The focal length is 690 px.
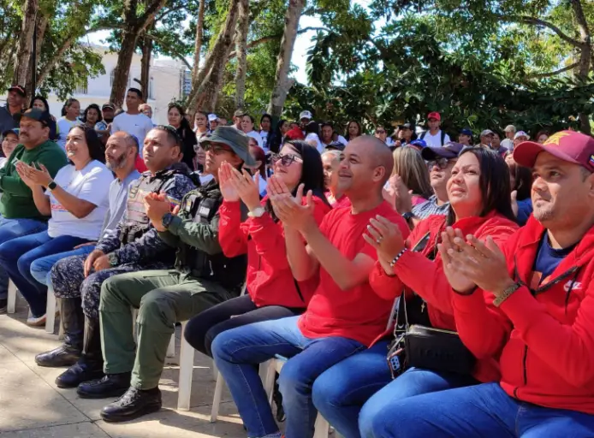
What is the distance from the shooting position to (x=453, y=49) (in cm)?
1955

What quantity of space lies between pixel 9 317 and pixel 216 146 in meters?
2.95

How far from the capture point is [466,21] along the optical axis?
59.0 ft

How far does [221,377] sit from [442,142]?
10.3m

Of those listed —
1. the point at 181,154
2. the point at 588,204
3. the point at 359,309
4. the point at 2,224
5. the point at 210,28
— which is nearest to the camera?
the point at 588,204

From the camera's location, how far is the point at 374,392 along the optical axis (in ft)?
9.46

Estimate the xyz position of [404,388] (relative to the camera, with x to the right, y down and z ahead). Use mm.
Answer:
(420, 664, 2678)

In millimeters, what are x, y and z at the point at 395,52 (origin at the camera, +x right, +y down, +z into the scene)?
(2907, -4895, 20141)

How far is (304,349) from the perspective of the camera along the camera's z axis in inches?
130

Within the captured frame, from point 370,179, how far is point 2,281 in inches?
168

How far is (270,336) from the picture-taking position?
344cm

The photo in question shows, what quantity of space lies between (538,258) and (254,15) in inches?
782

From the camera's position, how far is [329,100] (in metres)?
19.6

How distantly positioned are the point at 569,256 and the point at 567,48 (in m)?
26.6

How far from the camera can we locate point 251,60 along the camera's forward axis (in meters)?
25.7

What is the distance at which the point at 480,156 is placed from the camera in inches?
114

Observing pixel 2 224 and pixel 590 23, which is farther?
pixel 590 23

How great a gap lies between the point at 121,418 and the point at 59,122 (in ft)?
26.7

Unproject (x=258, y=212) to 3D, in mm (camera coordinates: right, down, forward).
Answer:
(-201, -34, 3609)

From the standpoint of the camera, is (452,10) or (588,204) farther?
(452,10)

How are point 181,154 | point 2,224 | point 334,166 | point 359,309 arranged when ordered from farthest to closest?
point 2,224
point 181,154
point 334,166
point 359,309

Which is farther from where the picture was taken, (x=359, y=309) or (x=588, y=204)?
(x=359, y=309)

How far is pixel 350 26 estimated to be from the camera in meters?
16.7
